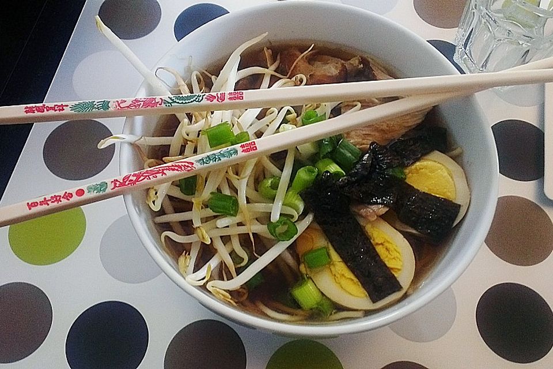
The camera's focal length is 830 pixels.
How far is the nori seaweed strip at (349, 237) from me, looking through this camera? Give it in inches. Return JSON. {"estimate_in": 14.4}
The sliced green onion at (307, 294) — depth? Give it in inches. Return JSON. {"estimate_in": 14.3}
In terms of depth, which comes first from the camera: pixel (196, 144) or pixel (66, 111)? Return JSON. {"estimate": "pixel (66, 111)"}
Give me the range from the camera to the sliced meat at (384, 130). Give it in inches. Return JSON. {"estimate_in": 15.6}
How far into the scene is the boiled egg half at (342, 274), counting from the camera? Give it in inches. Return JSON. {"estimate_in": 14.3}
